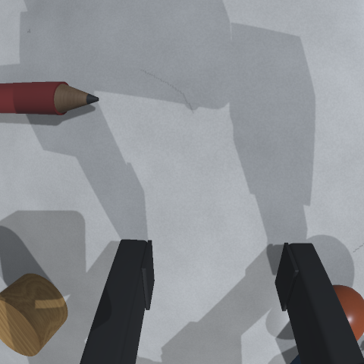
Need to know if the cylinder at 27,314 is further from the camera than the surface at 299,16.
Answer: yes
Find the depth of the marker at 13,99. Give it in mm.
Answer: around 116 millimetres
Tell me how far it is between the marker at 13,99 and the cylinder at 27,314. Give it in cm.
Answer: around 10.0 centimetres
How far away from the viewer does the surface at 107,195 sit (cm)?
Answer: around 13.2 centimetres
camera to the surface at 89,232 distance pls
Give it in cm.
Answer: around 13.8 centimetres
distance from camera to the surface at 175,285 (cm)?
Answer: around 13.5 centimetres
